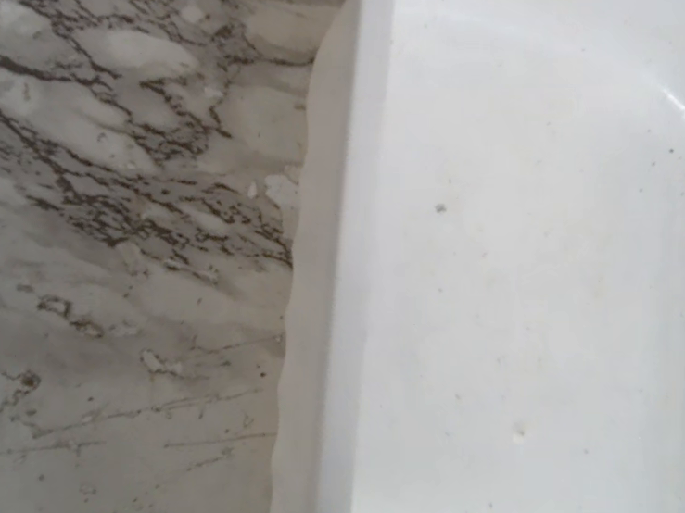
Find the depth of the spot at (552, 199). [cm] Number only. 18.5
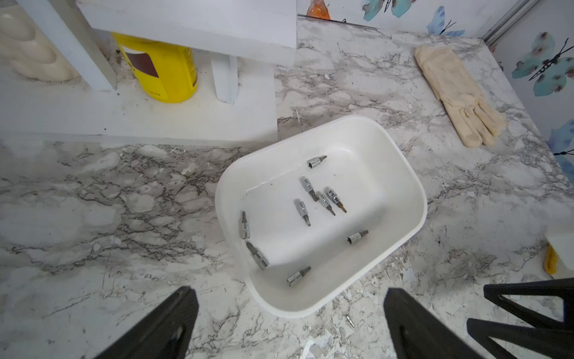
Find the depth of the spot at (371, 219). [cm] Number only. 30.7
